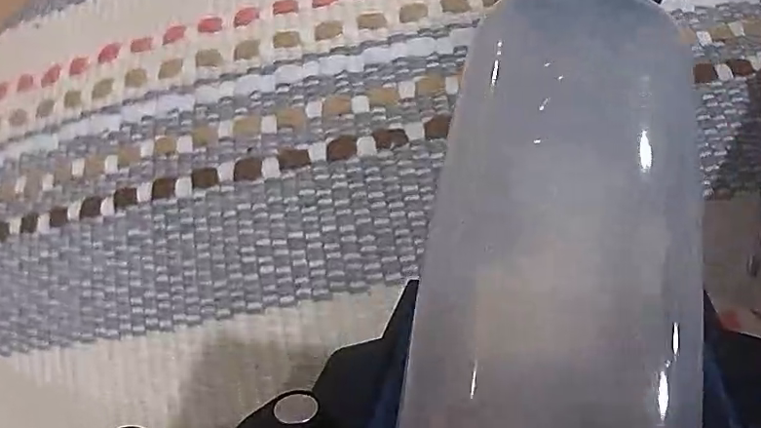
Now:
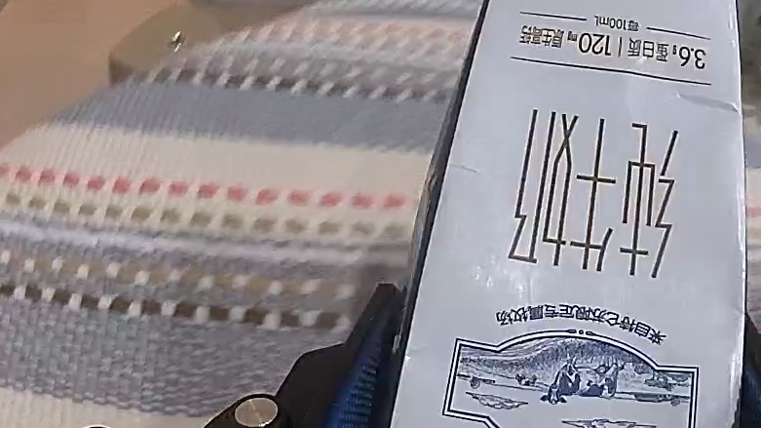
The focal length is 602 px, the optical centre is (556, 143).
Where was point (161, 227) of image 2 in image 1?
[125, 97]
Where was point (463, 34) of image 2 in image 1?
out of view
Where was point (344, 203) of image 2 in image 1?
out of view
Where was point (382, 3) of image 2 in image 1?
out of view
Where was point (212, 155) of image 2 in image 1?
out of view
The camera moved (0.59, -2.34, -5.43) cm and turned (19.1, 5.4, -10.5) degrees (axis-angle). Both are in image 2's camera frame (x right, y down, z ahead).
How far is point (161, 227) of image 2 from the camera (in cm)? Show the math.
Match in image 1: (125, 97)
Lens distortion: too large to triangulate
Depth ≈ 19.0 cm
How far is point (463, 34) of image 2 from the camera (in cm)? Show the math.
Match in image 1: out of view, so can't triangulate
Depth ≈ 34.8 cm
